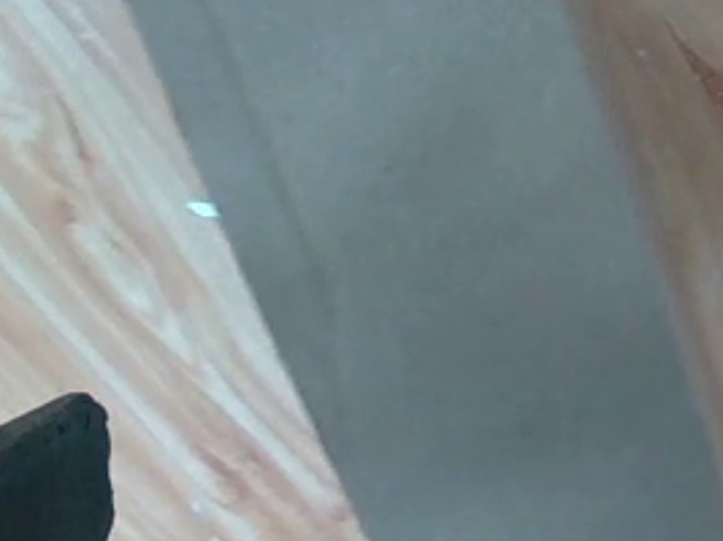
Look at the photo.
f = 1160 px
<question>Nearer to camera: the point at column 372, row 44, or the point at column 689, row 136? Answer in JSON.</question>
<answer>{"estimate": "point at column 372, row 44"}</answer>
<question>From the camera's viewpoint, is the point at column 93, row 261 closer in than the point at column 534, row 271? Answer in JSON.</question>
<answer>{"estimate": false}</answer>
<question>need distance the point at column 575, row 325 to the point at column 534, row 271
Measure in cm. Answer in JSON.</question>
<answer>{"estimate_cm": 0.9}</answer>
<question>Under 30 cm from the camera, the point at column 418, row 499? Answer in JSON.</question>
<answer>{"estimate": true}</answer>
<question>the point at column 575, row 325 further from lens than the point at column 77, row 296
Answer in JSON.</question>
<answer>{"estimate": false}</answer>
<question>Please give distance of the point at column 372, row 44 from the point at column 93, row 261. Measure in cm. Answer in JSON.</question>
<answer>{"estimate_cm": 13.8}</answer>
